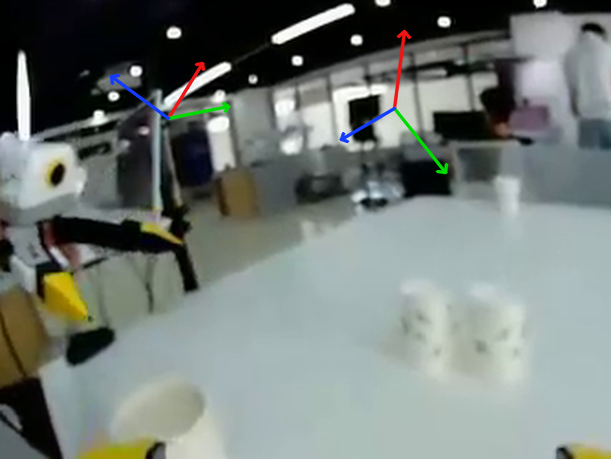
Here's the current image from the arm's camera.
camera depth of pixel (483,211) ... 0.98 m
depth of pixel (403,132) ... 6.15 m
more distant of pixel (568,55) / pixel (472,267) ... pixel (568,55)
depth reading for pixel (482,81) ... 5.22 m
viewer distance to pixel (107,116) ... 5.87 m
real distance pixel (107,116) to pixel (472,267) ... 6.76 m
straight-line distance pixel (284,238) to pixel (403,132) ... 3.08 m
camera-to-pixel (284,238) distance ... 4.35 m
